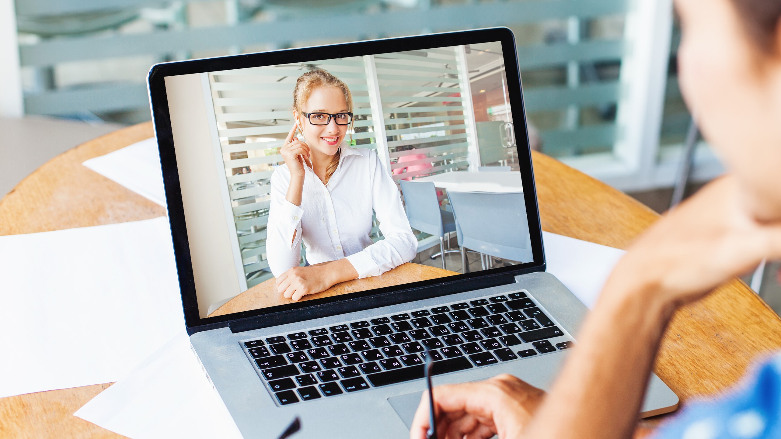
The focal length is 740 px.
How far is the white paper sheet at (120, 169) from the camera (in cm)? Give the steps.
Edges: (82, 163), (165, 206)
Real span ≈ 14.4 cm
Span in the image = sqrt((165 - 82)^2 + (206 - 163)^2) = 93 px
Distance = focal length * real span / span in the image = 740 * 14.4 / 93 = 114.6 cm
